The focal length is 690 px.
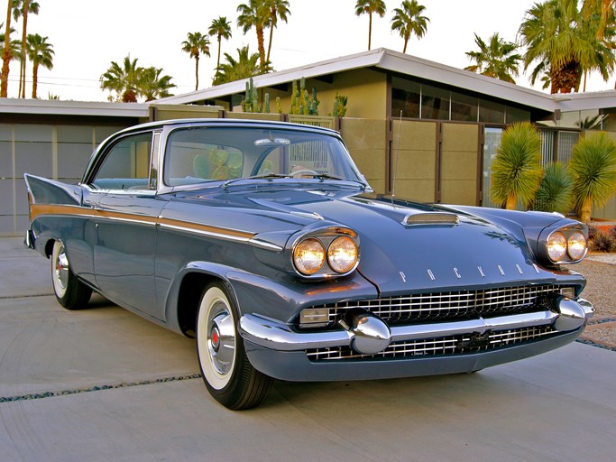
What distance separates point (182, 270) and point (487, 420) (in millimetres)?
1764

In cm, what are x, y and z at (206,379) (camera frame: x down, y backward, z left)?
(78, -365, 54)

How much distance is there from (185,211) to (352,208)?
94 centimetres

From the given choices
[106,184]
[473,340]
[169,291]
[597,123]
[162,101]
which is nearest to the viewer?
[473,340]

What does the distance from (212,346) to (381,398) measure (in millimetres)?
948

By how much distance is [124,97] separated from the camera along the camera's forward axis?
40156 millimetres

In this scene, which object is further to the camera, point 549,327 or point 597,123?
point 597,123

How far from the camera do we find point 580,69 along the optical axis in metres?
23.7

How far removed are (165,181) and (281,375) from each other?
1813 millimetres

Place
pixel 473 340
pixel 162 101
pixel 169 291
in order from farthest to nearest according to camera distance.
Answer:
pixel 162 101 > pixel 169 291 > pixel 473 340

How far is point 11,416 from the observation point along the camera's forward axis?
3.38 metres

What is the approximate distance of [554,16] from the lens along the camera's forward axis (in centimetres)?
2353

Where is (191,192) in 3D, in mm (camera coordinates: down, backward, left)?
(-235, -4238, 714)

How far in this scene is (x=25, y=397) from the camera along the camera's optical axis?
366 cm

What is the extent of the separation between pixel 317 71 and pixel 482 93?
4.18m

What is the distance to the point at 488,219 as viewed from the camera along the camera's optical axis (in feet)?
13.4

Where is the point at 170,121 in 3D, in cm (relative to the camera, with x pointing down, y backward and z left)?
(-73, -457, 91)

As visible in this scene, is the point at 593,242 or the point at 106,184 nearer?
the point at 106,184

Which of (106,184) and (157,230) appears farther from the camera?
(106,184)

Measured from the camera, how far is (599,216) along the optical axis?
18609 millimetres

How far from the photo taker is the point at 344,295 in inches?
117

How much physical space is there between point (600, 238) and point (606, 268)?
261cm

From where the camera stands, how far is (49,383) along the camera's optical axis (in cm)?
389
